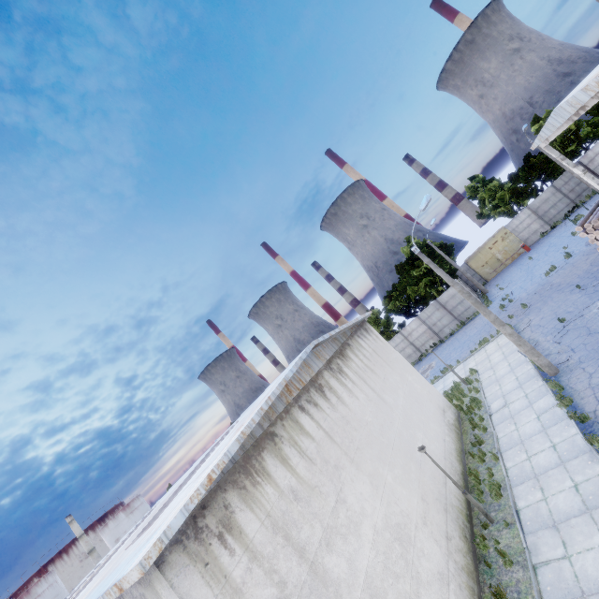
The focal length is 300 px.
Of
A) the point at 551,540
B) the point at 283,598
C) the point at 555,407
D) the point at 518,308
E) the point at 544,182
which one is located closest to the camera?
the point at 283,598

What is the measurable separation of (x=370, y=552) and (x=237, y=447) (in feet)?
15.1

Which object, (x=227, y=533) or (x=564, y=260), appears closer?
(x=227, y=533)

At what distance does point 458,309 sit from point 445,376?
35.3ft

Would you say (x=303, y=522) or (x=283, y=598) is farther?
(x=303, y=522)

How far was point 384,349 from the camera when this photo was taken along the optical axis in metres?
18.1

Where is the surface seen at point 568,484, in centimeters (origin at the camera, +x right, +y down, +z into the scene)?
(862, 592, 959)

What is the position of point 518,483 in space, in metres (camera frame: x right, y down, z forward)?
(8.11, 6.79, 11.06)

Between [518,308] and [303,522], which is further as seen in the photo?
[518,308]

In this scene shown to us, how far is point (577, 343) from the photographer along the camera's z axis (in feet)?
48.6

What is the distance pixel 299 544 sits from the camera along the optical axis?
6809mm

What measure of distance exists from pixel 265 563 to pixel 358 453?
4.88 m

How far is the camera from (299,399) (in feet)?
33.8

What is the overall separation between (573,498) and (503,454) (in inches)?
147

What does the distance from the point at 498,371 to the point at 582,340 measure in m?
4.91

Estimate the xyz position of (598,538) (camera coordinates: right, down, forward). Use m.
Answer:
(7.83, 6.26, 7.84)

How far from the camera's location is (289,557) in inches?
255

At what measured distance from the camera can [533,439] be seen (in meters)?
12.1

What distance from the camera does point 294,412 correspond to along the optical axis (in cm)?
969

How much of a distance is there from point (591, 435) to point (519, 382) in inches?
246

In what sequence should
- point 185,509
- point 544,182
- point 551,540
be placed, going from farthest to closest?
point 544,182 → point 551,540 → point 185,509

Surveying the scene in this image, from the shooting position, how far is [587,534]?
26.6 feet

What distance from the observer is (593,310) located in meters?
15.9
